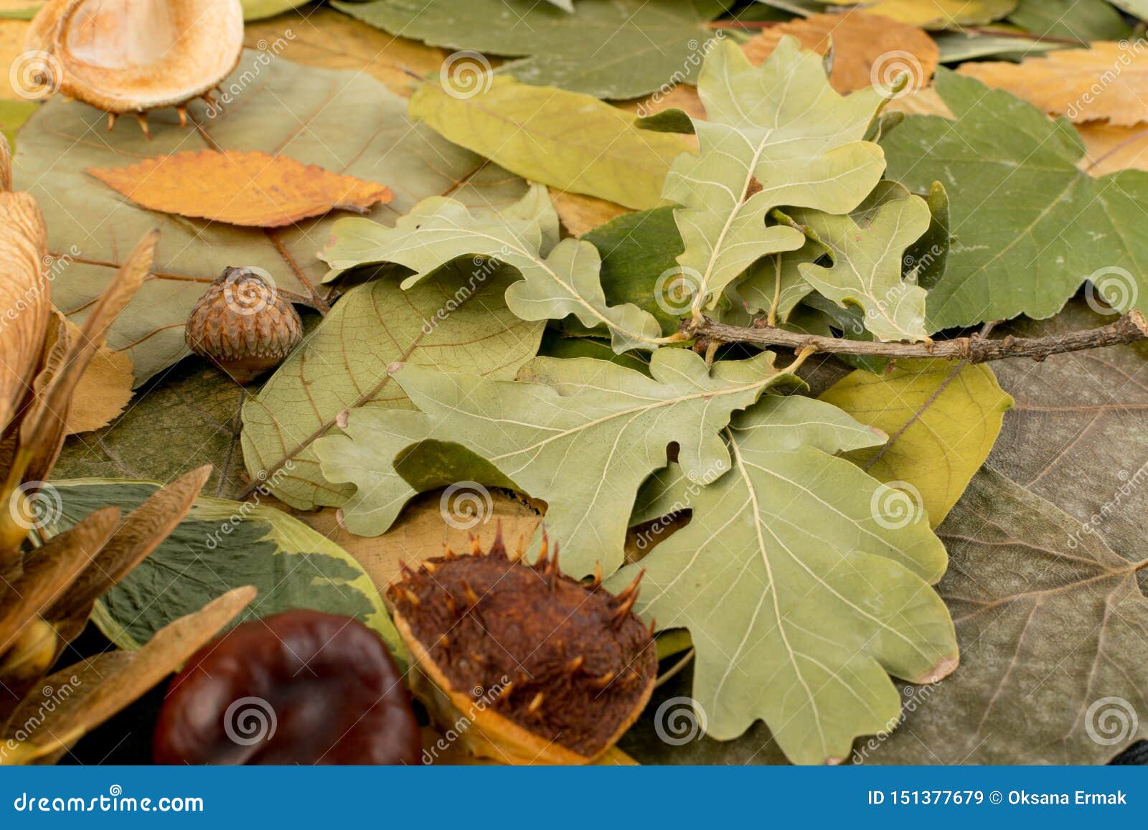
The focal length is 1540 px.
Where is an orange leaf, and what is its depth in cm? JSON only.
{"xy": [241, 187], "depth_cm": 27.7}
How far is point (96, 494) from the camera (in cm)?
22.3
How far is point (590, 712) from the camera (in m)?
0.20
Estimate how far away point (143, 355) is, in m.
0.25
